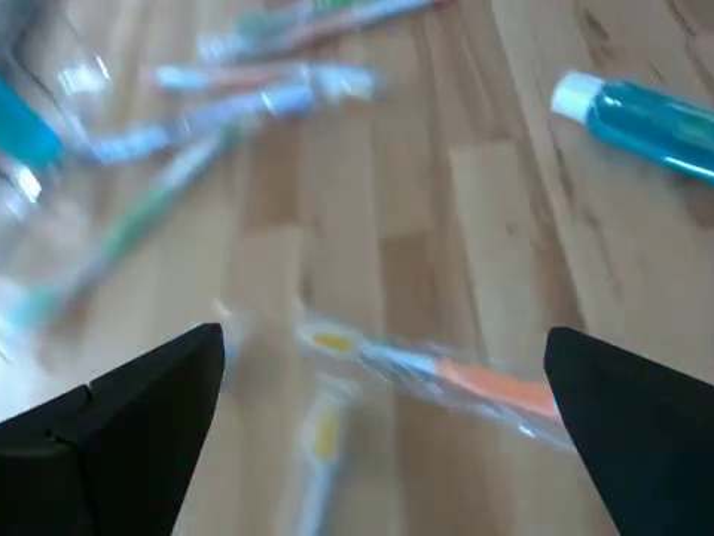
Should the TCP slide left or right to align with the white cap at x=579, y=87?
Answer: right
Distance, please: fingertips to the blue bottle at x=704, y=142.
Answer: 7.9 inches
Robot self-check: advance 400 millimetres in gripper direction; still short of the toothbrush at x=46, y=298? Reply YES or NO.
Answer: NO
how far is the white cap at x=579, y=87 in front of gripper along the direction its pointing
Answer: 6.4 inches
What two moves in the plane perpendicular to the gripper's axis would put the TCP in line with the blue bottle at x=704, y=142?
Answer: 6.0 inches right, then 1.5 inches up
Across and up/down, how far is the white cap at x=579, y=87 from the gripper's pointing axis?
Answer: 4.3 inches right, then 2.4 inches up
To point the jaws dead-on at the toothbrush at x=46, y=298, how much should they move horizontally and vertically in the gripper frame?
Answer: 7.4 inches left, then 2.2 inches down
